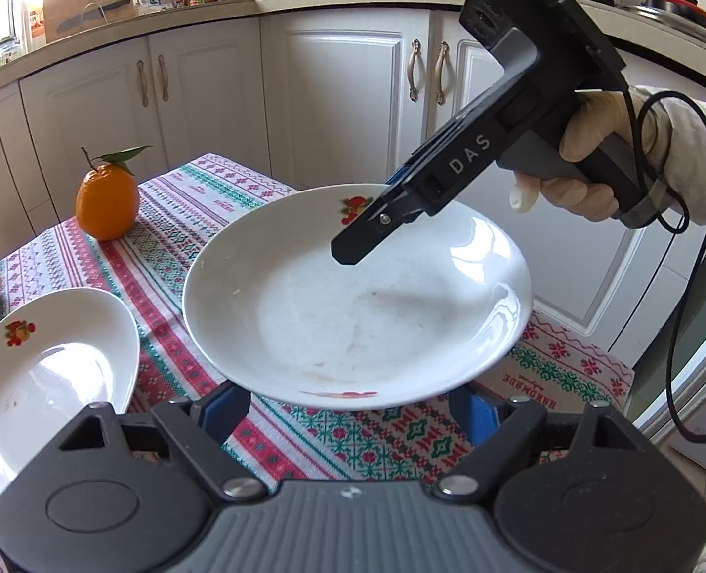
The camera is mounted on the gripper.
is the camera less than 30 cm away from point (594, 200)
(a) No (b) Yes
Answer: b
camera-to-point (457, 97) minus camera-to-point (550, 99)?
(a) 54 cm (b) 6 cm (c) 13 cm (d) 26 cm
Answer: a
Camera distance of point (331, 54)?
(a) 82 cm (b) 45 cm
Answer: a
Tell me the distance from the viewpoint to point (357, 421).
(a) 20 cm (b) 2 cm (c) 10 cm (d) 5 cm
Answer: a
